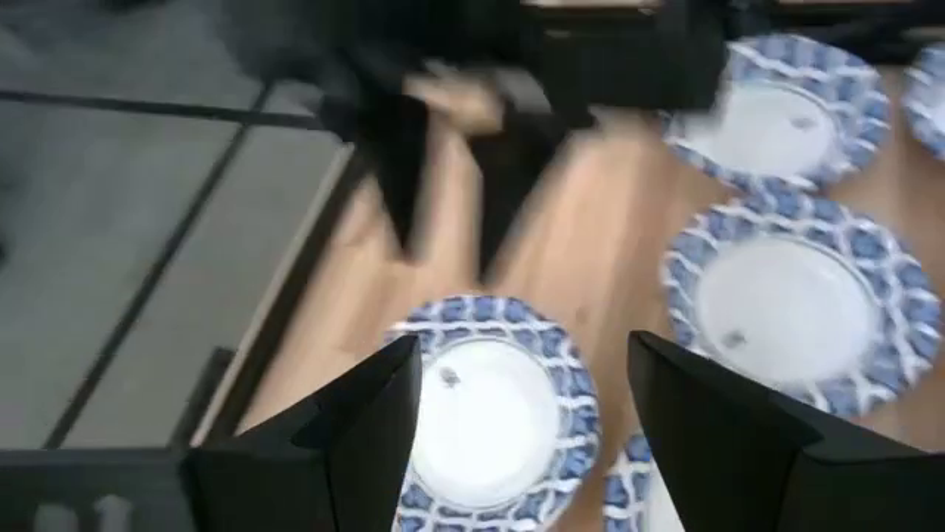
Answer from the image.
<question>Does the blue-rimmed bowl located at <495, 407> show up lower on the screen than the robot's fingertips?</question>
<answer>yes</answer>
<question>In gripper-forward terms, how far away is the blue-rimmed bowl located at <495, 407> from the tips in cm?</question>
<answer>22.8 cm</answer>
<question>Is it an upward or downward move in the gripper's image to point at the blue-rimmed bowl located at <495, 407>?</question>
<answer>down</answer>
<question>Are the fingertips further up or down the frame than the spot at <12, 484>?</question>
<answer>up</answer>
